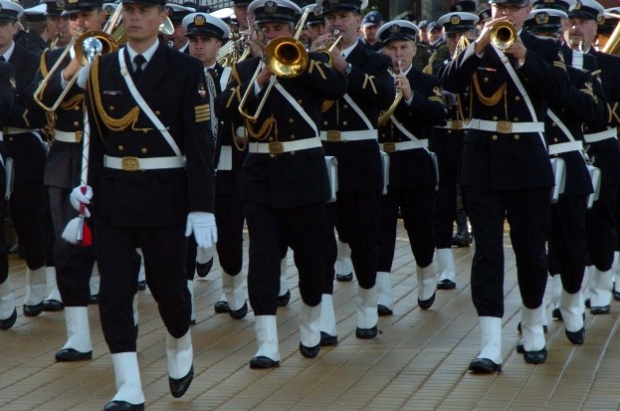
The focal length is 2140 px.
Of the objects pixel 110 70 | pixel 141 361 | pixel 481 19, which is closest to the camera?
pixel 110 70

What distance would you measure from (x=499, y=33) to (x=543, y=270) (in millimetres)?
1504

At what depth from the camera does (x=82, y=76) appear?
11224 millimetres

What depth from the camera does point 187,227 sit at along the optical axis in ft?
35.2

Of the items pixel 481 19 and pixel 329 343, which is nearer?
pixel 329 343

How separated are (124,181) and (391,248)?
4.55m

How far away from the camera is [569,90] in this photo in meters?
12.6

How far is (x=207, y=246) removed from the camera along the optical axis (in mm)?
10608

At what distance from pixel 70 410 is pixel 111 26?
9.36 feet

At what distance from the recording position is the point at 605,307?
596 inches

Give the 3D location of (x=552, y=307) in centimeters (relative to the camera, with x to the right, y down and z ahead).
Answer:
(170, 71, 1502)

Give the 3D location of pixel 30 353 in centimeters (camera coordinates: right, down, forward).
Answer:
(-172, 91, 1318)

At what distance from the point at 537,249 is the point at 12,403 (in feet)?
10.5

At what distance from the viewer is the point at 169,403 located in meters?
11.2

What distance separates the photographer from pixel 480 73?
12.4 m

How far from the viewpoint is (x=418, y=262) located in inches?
608

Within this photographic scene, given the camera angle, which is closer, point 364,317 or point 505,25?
point 505,25

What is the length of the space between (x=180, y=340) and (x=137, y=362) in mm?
698

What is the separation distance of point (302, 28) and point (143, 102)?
8.26ft

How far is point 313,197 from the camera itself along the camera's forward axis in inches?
485

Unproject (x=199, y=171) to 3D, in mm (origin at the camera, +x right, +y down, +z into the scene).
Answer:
(-549, -168, 10643)

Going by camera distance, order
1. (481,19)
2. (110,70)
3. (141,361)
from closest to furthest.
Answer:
1. (110,70)
2. (141,361)
3. (481,19)
